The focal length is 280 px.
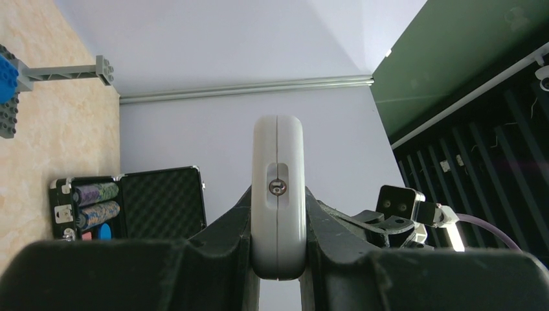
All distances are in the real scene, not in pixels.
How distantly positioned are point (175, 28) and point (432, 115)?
2006 millimetres

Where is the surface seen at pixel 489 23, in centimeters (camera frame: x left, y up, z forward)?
(-101.6, 63.6, 133.3)

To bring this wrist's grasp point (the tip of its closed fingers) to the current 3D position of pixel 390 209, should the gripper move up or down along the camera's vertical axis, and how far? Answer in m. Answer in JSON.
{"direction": "down", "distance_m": 0.039}

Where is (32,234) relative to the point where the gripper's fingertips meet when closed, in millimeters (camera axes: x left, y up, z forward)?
(373, -99, 268)

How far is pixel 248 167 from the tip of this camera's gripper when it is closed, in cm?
81.0

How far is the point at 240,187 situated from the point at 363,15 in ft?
2.122

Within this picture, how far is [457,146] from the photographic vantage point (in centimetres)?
219.0

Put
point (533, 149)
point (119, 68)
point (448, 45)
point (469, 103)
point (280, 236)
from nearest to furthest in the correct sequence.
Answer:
point (280, 236), point (119, 68), point (448, 45), point (533, 149), point (469, 103)

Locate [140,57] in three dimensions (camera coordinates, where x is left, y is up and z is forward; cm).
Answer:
(39.7, 28.2, 79.9)

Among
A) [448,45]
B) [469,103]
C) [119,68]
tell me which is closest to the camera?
[119,68]

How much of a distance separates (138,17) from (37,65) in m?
0.270

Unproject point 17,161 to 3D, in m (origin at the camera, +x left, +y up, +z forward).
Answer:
(0.385, -0.008, 0.406)

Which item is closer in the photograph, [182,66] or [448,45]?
[182,66]

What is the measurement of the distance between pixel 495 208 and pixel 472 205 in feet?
0.598

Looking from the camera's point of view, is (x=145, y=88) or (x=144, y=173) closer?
(x=144, y=173)

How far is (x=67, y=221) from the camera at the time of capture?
0.461 metres

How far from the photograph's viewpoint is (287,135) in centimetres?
9.3

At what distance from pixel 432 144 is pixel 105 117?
2.479 m

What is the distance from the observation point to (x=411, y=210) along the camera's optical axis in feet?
0.936

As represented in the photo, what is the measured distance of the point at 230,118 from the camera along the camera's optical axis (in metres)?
1.004

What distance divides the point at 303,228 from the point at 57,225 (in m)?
0.543

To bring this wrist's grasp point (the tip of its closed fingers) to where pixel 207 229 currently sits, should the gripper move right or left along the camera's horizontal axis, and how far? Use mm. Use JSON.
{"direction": "left", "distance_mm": 23}

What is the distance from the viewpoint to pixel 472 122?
202.1 centimetres

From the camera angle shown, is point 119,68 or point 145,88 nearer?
point 119,68

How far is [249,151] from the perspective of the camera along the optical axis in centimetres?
97.2

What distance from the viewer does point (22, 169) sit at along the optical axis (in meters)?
0.417

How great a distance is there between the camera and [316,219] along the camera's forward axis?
0.331 ft
